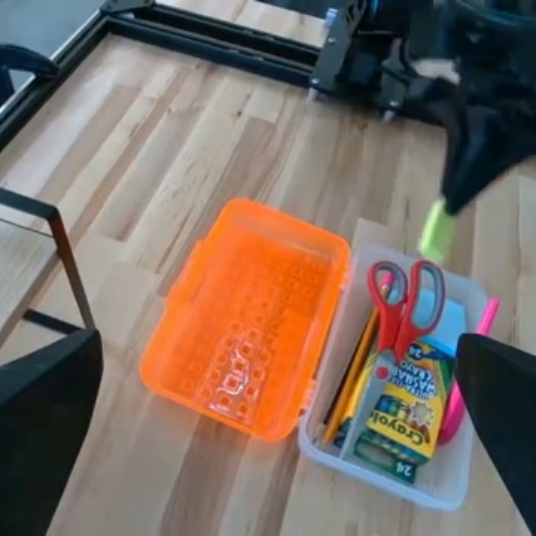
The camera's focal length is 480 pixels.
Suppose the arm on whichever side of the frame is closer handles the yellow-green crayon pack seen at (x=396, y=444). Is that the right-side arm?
yes

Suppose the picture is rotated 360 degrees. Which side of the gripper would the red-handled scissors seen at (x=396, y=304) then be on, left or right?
right

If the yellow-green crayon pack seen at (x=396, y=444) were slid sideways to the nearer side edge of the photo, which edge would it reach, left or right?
right

